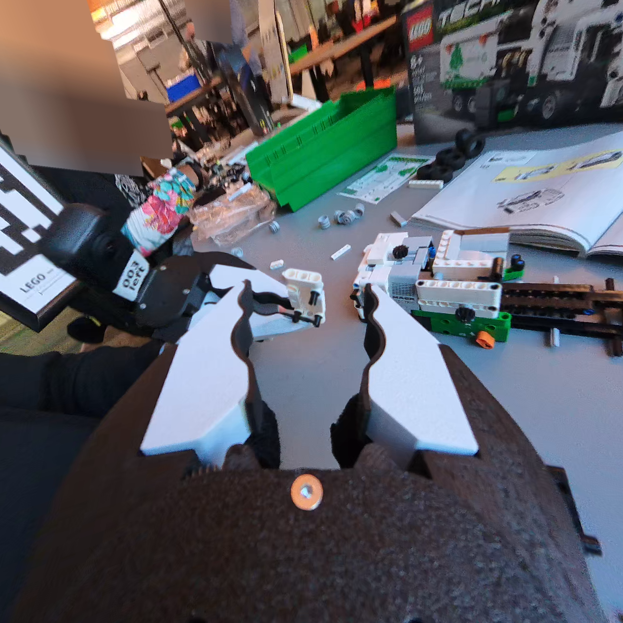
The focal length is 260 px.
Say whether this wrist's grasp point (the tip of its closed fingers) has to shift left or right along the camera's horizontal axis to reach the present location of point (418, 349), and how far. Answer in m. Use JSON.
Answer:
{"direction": "right", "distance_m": 0.037}

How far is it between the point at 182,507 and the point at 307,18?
7277 millimetres

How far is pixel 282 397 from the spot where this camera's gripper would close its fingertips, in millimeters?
155

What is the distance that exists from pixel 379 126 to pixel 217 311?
56.3cm

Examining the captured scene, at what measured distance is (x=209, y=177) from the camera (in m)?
1.149

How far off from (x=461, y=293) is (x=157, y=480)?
20.4cm

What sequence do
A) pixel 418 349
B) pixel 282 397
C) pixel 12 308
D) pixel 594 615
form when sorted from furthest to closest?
pixel 12 308 → pixel 282 397 → pixel 418 349 → pixel 594 615

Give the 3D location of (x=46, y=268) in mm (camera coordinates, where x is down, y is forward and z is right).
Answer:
(-79, 484, -491)

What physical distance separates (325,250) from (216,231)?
10.90 inches

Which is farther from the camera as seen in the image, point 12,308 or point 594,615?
point 12,308

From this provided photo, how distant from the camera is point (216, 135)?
3.519m

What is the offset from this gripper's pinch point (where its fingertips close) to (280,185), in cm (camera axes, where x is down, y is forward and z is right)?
(-22.3, 34.2, -5.8)

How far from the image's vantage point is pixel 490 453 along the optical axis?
59 millimetres

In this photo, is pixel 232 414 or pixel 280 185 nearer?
pixel 232 414

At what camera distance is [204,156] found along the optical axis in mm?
1362

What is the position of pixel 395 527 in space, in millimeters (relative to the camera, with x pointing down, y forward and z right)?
(37, 45, 14)

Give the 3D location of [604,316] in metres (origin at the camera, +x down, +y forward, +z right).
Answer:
(0.004, 0.196, 0.220)

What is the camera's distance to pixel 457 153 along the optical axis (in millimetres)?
414

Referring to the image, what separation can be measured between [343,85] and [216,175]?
5009mm

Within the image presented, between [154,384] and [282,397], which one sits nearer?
[154,384]

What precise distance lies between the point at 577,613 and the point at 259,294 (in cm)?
20.4

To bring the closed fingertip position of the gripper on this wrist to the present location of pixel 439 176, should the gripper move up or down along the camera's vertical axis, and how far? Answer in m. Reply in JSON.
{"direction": "up", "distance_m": 0.187}

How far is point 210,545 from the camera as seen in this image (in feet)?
0.141

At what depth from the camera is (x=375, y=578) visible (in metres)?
0.040

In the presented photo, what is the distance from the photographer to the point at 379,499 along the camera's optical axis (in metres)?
0.048

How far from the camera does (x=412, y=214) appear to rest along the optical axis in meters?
0.361

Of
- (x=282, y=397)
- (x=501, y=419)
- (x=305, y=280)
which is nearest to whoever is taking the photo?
(x=501, y=419)
